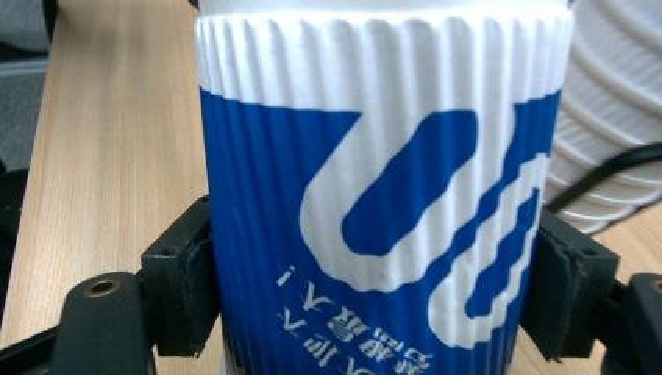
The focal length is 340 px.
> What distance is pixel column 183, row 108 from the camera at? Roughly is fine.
26 cm or so.
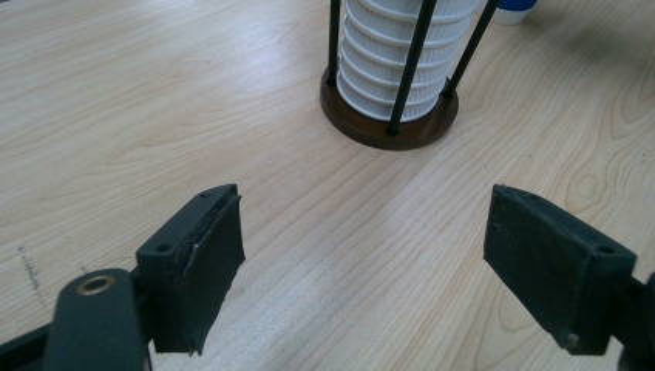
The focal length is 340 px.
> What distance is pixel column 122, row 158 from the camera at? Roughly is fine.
22 cm or so.
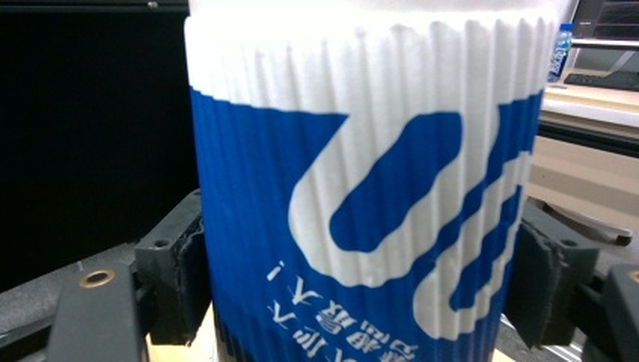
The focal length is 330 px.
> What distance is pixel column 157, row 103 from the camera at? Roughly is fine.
113 cm or so.
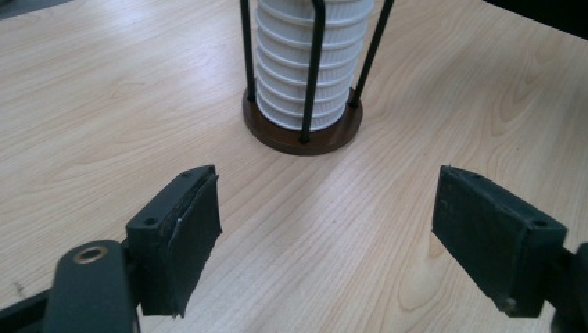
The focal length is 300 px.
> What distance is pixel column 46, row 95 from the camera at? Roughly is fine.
26 cm or so.
